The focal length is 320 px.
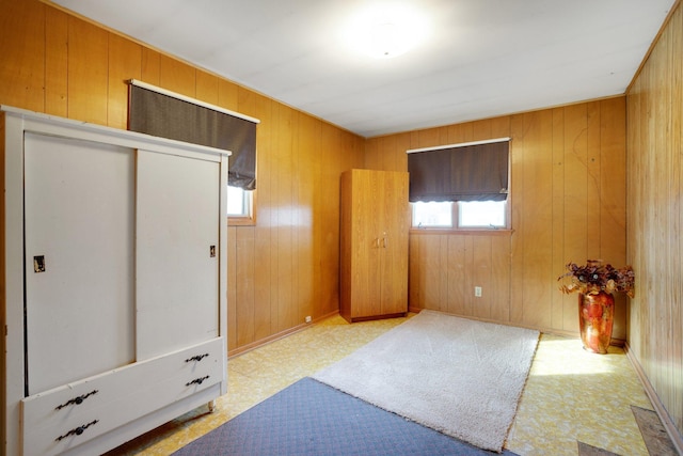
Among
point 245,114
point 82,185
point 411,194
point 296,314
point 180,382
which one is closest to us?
point 82,185

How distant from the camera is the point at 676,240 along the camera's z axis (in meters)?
1.75

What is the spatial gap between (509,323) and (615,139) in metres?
2.11

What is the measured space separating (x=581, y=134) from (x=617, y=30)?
1.41 metres

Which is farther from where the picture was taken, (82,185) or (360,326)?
(360,326)

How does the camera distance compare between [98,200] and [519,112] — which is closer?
[98,200]

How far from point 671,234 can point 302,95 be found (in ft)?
9.53

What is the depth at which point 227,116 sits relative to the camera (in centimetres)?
271

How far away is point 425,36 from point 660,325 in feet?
7.77

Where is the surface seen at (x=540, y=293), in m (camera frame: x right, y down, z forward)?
(2.13, 0.70, 3.38)

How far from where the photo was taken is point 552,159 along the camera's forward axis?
10.9 ft

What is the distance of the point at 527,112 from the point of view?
3439mm

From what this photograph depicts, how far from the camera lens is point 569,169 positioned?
127 inches

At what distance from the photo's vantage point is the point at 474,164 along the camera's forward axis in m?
3.72

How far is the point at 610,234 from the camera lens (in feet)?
10.0

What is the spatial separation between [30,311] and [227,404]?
1.22 metres

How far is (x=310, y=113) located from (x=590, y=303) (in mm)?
3331

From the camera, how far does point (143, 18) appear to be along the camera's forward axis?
1.90 m

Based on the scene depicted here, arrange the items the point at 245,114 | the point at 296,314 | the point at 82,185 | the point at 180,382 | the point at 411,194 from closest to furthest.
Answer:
the point at 82,185 → the point at 180,382 → the point at 245,114 → the point at 296,314 → the point at 411,194

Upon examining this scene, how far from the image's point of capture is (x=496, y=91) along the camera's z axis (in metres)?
2.91

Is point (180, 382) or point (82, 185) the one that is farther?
point (180, 382)

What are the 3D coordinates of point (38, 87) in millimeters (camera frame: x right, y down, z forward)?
(-1675, -780, 1752)

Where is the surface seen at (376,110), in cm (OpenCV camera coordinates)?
(38, -128, 345)
